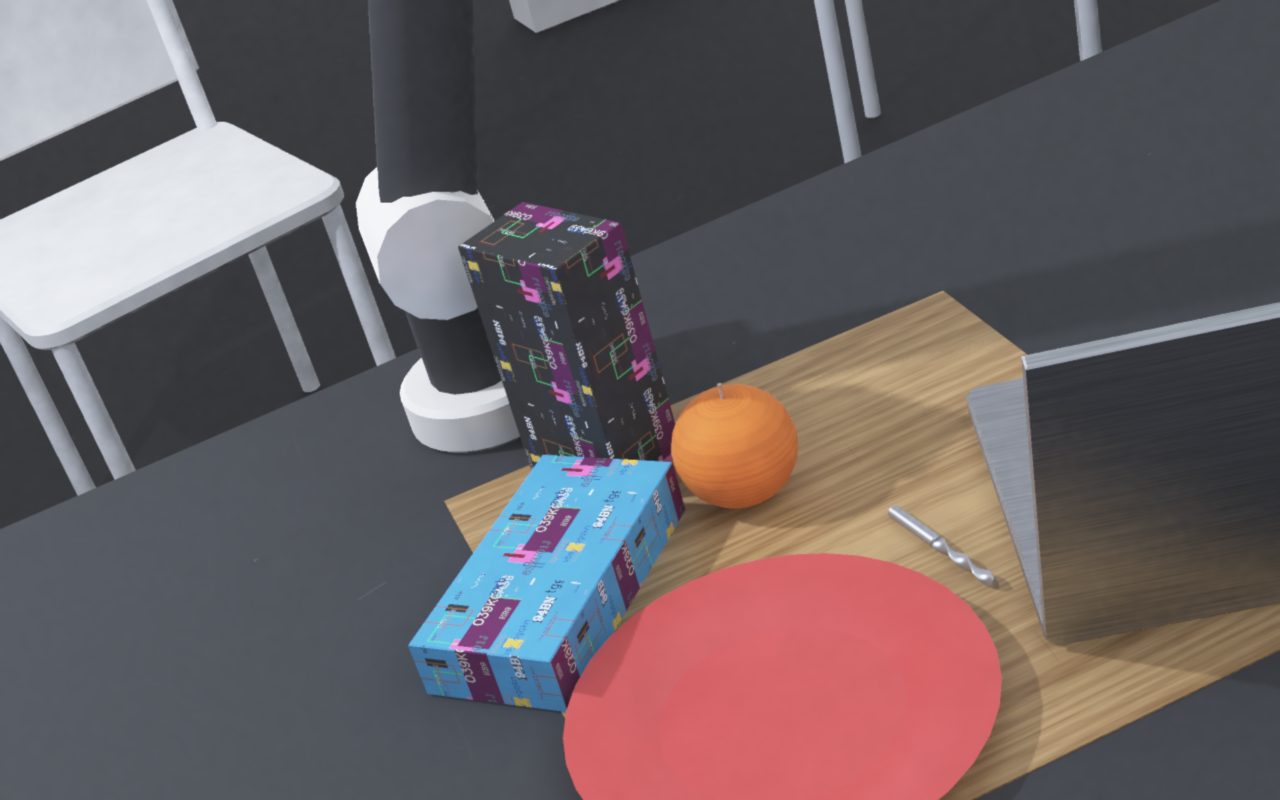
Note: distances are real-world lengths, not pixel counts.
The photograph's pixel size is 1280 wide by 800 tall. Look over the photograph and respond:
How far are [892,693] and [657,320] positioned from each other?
0.447m

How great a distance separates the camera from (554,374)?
1063 mm

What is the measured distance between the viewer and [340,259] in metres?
2.303

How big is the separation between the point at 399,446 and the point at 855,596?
391mm

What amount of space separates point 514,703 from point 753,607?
14.1 cm

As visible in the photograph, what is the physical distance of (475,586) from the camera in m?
0.990

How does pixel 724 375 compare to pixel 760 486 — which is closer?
pixel 760 486

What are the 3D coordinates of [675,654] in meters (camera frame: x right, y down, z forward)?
(0.019, 0.138, 0.948)

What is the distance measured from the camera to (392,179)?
43.38 inches

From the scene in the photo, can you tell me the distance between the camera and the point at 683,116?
3.327 meters

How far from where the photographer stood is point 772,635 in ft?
3.112

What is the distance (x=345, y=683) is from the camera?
3.306 ft

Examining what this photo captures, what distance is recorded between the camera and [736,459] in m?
1.014

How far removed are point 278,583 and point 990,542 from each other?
44.4cm

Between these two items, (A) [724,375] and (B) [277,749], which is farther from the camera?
(A) [724,375]

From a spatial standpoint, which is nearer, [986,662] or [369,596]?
[986,662]

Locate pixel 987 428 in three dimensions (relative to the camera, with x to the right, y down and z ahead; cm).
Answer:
(20.7, 1.7, 104.6)
